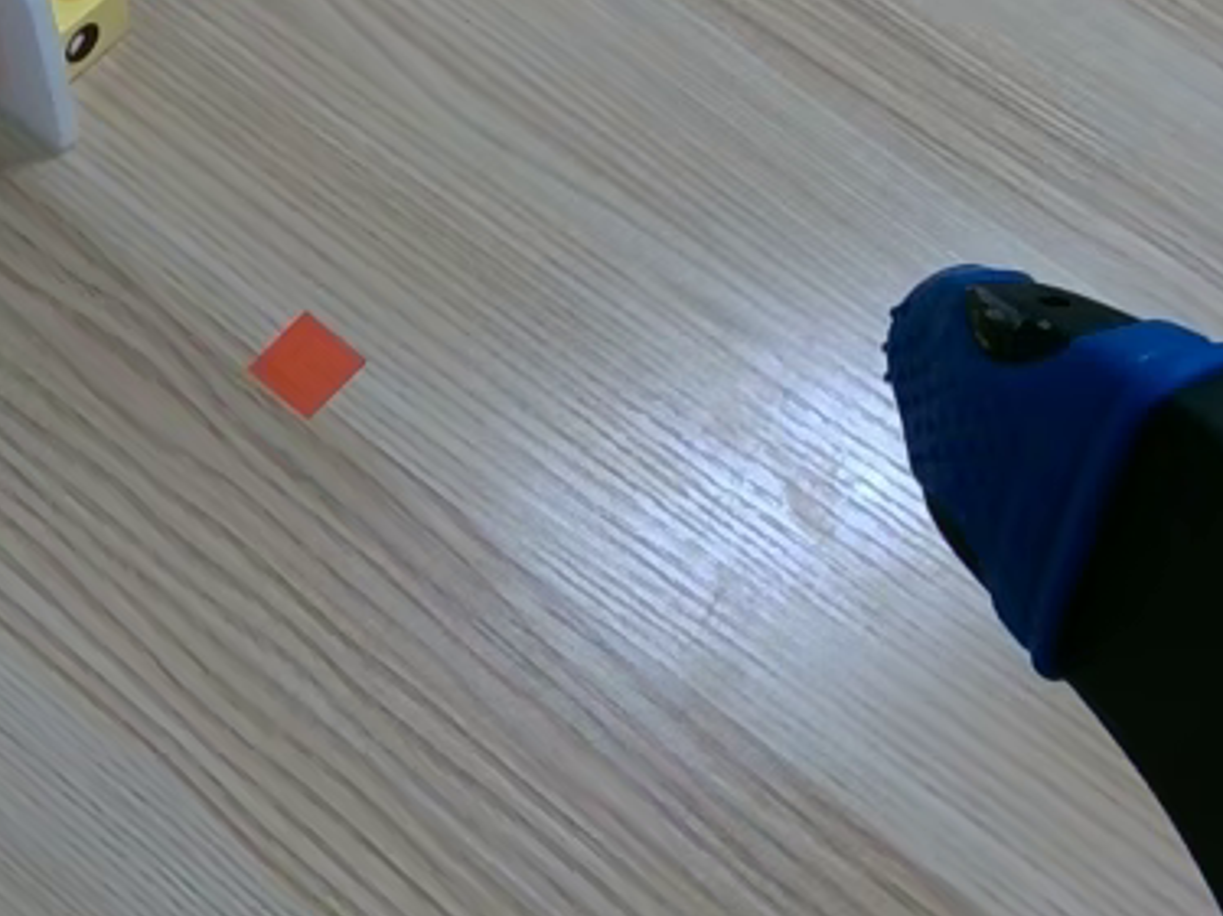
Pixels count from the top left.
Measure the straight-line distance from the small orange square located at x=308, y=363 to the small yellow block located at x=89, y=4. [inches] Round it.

4 inches

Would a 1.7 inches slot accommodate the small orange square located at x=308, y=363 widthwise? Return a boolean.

true

